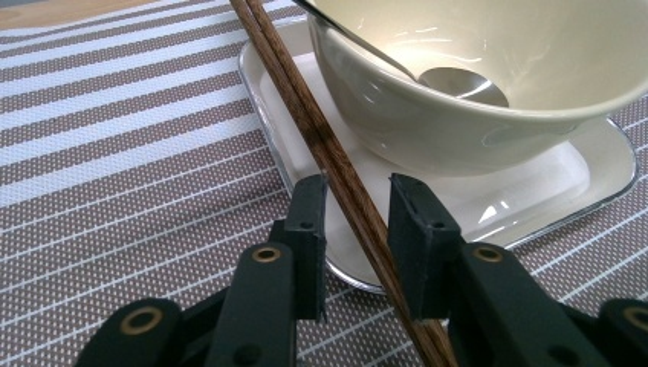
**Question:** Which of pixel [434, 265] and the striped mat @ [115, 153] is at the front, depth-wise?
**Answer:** Pixel [434, 265] is closer.

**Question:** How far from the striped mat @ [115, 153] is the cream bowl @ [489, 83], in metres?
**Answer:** approx 0.185 m

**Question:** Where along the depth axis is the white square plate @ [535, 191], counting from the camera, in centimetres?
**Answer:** The white square plate @ [535, 191] sits about 15.0 cm away.

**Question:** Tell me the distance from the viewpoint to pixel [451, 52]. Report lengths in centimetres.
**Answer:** Estimated at 17.2 cm.

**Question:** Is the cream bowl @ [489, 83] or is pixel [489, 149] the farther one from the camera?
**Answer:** The cream bowl @ [489, 83], by depth.

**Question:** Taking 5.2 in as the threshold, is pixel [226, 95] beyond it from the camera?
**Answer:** Yes.

